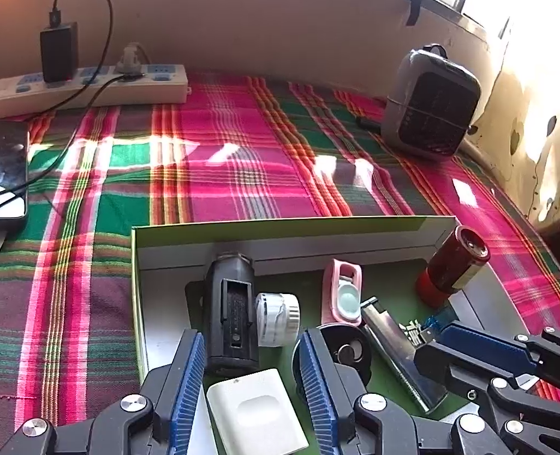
I want to know how far point (x=234, y=408) is from the camera. Use mm. Answer in JSON.
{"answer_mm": 123}

Is point (x=250, y=361) further back in the scene than point (x=224, y=187)? Answer in JSON.
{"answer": false}

At what distance from the camera does point (x=182, y=47) appear, in mm? Answer in JSON.
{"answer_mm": 422}

Need the farther of point (x=100, y=407) and point (x=52, y=186) from the camera. Answer in JSON.
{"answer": "point (x=52, y=186)"}

need distance point (x=448, y=402) to point (x=52, y=186)
Use mm. Answer in JSON.
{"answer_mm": 316}

Point (x=448, y=402): more than 400 mm from the lens or not? Answer in JSON.
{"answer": false}

